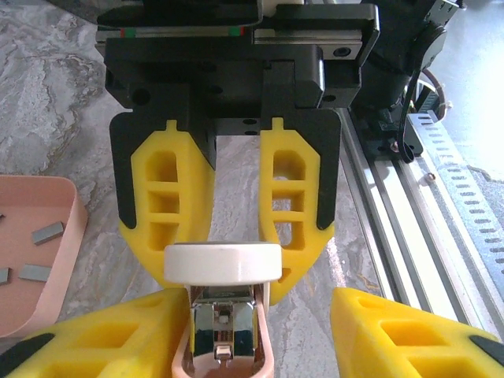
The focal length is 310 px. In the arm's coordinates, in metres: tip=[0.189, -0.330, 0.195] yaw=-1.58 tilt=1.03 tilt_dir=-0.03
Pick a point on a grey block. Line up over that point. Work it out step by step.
Grey block: pixel (55, 230)
Spot straight below the gripper: (260, 305)
Gap right in the image ≈ -0.185 m
Gap up in the image ≈ 0.102 m
Image right, in the arm's axes = (cos(yaw), sin(yaw)) = (cos(-1.58), sin(-1.58)) = (-0.009, -1.000)
Image up, in the arm's axes = (-sin(yaw), cos(yaw)) = (1.000, -0.009)
Move = gap right × image right + gap up × image up = -0.185 × (-0.009, -1.000) + 0.102 × (1.000, -0.009) = (0.104, 0.184) m
New position = tip + move = (0.189, -0.330) + (0.104, 0.184) = (0.293, -0.146) m
Length of the move = √(0.104² + 0.184²) = 0.211 m
Lined up already (within 0.02 m)? 0.211 ≥ 0.02, so no
